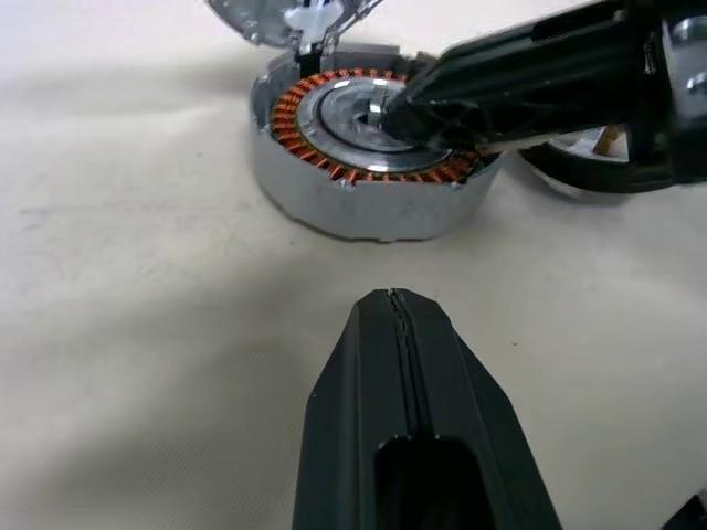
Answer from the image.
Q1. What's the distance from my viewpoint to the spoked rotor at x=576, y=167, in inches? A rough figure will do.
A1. ~7 inches

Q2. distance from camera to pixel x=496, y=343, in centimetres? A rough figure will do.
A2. ~13 centimetres

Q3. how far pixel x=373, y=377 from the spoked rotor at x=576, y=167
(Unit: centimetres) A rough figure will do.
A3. ~15 centimetres

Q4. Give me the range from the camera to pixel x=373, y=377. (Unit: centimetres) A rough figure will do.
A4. ~6 centimetres

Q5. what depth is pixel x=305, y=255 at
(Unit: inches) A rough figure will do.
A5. ~6 inches

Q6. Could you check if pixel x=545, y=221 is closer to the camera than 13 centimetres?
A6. no

